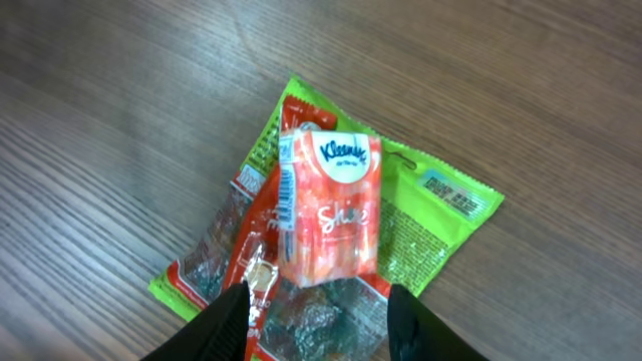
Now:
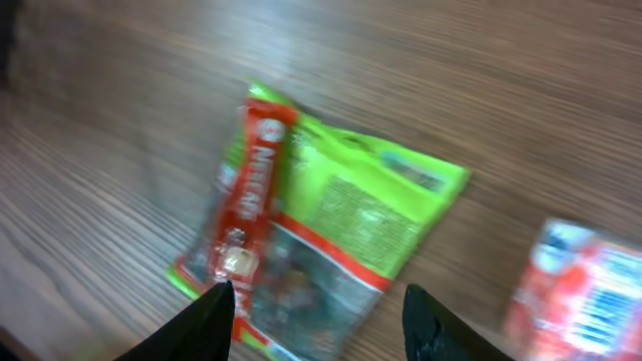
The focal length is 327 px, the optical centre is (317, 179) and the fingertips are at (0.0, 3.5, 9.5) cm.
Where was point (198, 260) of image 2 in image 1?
[197, 270]
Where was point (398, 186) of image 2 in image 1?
[432, 206]
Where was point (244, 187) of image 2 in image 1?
[274, 195]
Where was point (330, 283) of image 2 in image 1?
[353, 302]
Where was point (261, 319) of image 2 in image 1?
[272, 339]
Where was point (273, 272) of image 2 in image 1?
[292, 288]
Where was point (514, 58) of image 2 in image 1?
[548, 98]
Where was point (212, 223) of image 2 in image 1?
[227, 231]
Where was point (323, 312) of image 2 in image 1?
[341, 333]
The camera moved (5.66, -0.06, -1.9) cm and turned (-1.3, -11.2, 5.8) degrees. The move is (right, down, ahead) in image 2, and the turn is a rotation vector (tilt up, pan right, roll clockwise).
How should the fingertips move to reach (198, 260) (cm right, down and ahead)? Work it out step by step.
Same point in image 1: (197, 270)
Lens distortion: small
With the camera's turn undone = (197, 270) rotated by (1.3, 11.2, -5.8) degrees = (275, 266)
Parallax in x = 275 - 198 = 77 px
Pixels from centre = 275 - 317 = -42 px
Depth = (focal length * move right - pixels from centre * move ahead) / parallax = (327 * 5.66 - (-42) * (-1.9)) / 77 = (1850.82 - 79.8) / 77 = 1771.02 / 77 = 23.0 cm
Right of the camera = (x - centre x) * depth / focal length = (198 - 317) * 23.0 / 327 = -8.4 cm
Down from the camera = (y - centre y) * depth / focal length = (260 - 179) * 23.0 / 327 = 5.7 cm
From the fingertips = (right, down, depth) - fingertips = (-8.4, 5.7, 23.0) - (0.0, 3.5, 9.5) = (-8.4, 2.2, 13.5) cm
Is that point where the fingertips would close? no
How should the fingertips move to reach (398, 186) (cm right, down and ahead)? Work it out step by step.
Same point in image 1: (432, 206)
Lens distortion: small
With the camera's turn undone = (432, 206) rotated by (1.3, 11.2, -5.8) degrees = (512, 184)
Parallax in x = 512 - 398 = 114 px
Pixels from centre = 512 - 317 = 195 px
Depth = (focal length * move right - pixels from centre * move ahead) / parallax = (327 * 5.66 - 195 * (-1.9)) / 114 = (1850.82 - (-370.5)) / 114 = 2221.32 / 114 = 19.5 cm
Right of the camera = (x - centre x) * depth / focal length = (398 - 317) * 19.5 / 327 = 4.8 cm
Down from the camera = (y - centre y) * depth / focal length = (186 - 179) * 19.5 / 327 = 0.4 cm
From the fingertips = (right, down, depth) - fingertips = (4.8, 0.4, 19.5) - (0.0, 3.5, 9.5) = (4.8, -3.1, 10.0) cm
Is that point where the fingertips would close? no
